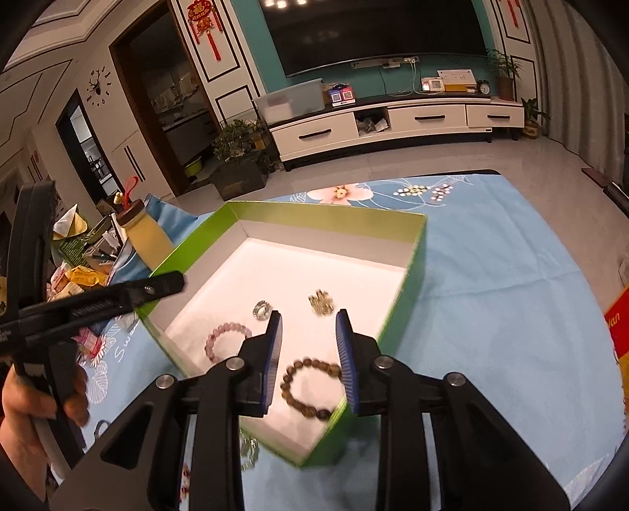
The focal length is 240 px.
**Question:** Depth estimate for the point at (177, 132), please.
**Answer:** Roughly 247.0 cm.

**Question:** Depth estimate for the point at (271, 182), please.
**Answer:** Roughly 172.1 cm.

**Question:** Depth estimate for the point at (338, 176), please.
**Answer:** Roughly 148.1 cm.

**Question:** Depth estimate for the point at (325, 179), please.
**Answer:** Roughly 149.3 cm.

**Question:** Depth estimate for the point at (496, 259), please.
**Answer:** Roughly 21.0 cm.

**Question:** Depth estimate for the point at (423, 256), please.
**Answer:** Roughly 19.4 cm.

